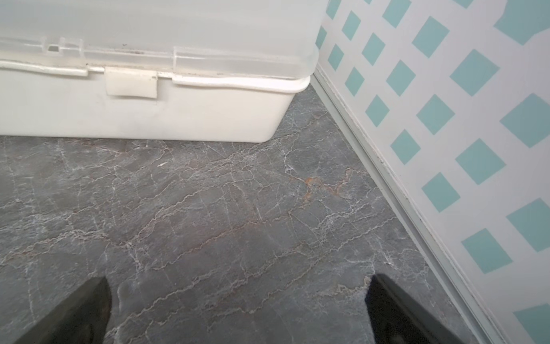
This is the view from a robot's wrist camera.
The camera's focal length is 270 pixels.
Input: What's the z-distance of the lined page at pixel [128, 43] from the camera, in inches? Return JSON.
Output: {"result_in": null}
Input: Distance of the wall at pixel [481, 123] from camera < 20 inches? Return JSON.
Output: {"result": true}
